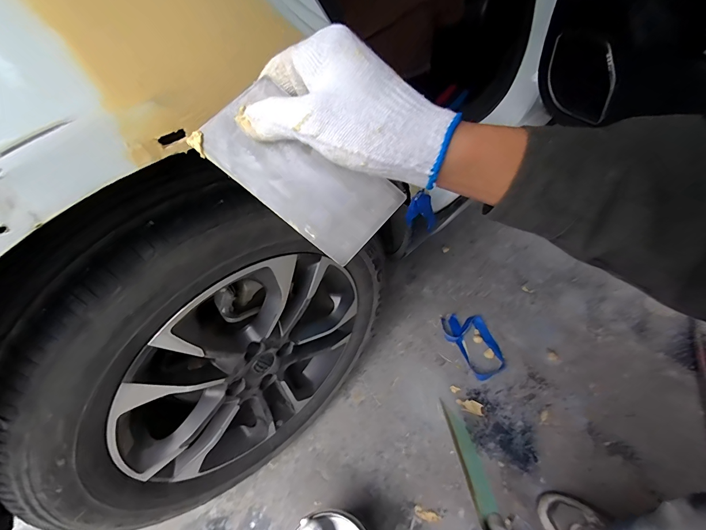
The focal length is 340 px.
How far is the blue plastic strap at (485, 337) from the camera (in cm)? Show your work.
Opposite edges: (451, 313), (494, 375)
Real size ≈ 19.3 cm
Size in the image = √((494 − 451)² + (375 − 313)²) = 75 px
Depth = focal length × real size / size in the image = 340 × 19.3 / 75 = 87.5 cm
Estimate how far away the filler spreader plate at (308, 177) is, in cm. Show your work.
Opposite edges: (224, 107), (375, 234)
Real size ≈ 14.1 cm
Size in the image = √((375 − 224)² + (234 − 107)²) = 197 px
Depth = focal length × real size / size in the image = 340 × 14.1 / 197 = 24.3 cm
